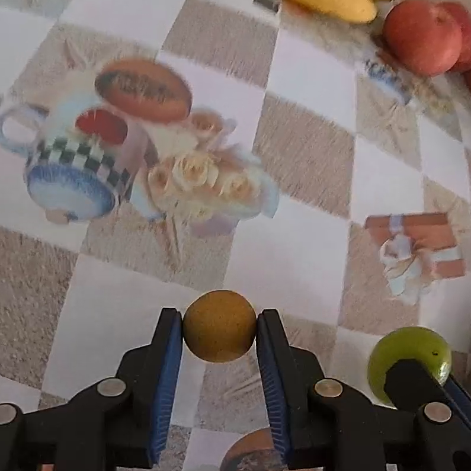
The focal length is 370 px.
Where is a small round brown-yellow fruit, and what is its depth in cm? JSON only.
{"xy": [219, 324], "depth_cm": 11.1}
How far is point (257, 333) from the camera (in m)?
0.118
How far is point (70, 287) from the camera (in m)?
0.144
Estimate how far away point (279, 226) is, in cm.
18.5
